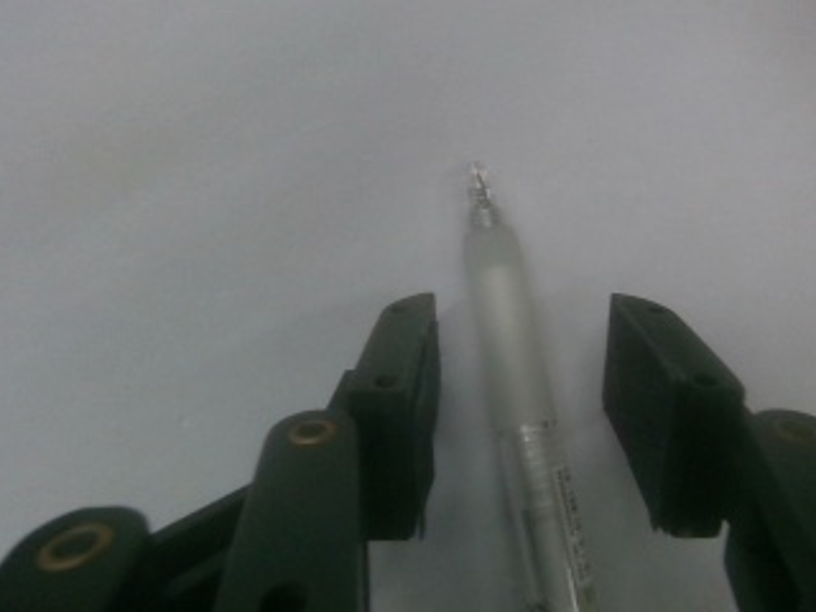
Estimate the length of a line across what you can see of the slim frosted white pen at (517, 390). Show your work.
Real span ≈ 1.1 cm
Edges: (490, 395), (545, 385)
Span in the image = √((545 - 490)² + (395 - 385)²) = 56 px
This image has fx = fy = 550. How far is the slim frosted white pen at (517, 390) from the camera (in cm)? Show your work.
Distance from the camera = focal length × real span / span in the image = 550 × 1.1 / 56 = 10.8 cm
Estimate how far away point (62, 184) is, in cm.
11.6
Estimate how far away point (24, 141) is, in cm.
11.8
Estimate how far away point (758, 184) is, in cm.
12.1
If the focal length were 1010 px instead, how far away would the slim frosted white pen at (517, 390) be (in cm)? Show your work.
Distance from the camera = focal length × real span / span in the image = 1010 × 1.1 / 56 = 19.8 cm
